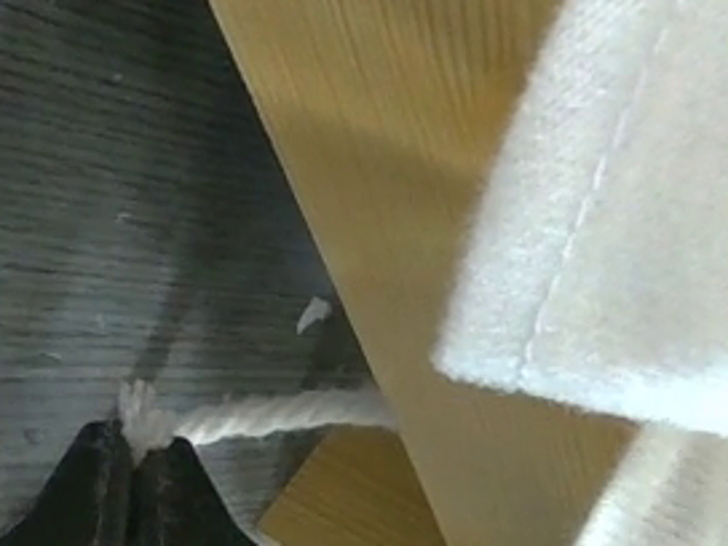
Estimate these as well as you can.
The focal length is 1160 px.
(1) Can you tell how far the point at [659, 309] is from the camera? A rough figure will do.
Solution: 8 centimetres
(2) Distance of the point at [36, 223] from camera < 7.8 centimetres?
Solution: no
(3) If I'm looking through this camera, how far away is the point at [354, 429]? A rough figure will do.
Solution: 26 centimetres
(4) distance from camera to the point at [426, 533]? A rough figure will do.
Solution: 24 centimetres
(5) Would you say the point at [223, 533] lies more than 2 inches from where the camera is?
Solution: yes
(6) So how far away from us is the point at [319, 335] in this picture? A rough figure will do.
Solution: 24 centimetres
